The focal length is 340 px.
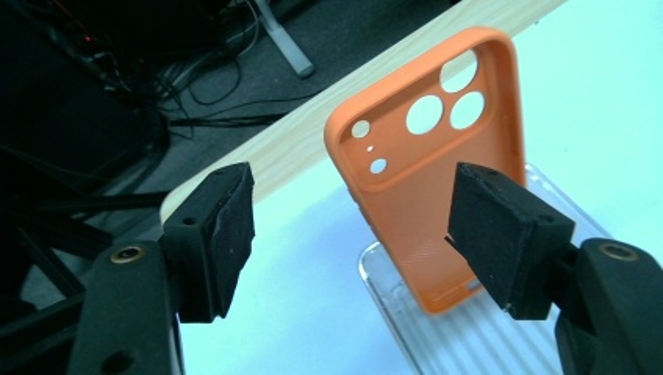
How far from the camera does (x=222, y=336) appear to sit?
0.825 feet

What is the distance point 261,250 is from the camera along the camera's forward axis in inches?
10.90

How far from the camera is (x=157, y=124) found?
1.364 meters

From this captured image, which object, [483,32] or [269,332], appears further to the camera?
[269,332]

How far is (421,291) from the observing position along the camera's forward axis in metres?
0.192

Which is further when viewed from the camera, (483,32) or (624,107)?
(624,107)

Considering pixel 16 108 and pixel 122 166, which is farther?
pixel 122 166

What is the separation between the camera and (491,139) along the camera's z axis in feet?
0.485

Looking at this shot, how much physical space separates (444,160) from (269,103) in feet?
4.117

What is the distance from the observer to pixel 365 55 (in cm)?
128.8

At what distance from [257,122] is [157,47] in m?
0.688

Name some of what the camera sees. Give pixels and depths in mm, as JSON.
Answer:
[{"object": "orange phone case", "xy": [433, 180], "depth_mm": 151}]

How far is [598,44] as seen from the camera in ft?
0.877

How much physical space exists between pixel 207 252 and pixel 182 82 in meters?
1.734

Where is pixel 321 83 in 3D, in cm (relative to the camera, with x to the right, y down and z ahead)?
(-3.7, -39.6, 129.1)

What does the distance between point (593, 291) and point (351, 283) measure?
0.618 feet

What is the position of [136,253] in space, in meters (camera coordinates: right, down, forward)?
(-0.040, 0.014, 0.070)

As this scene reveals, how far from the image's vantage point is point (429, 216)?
0.162 m
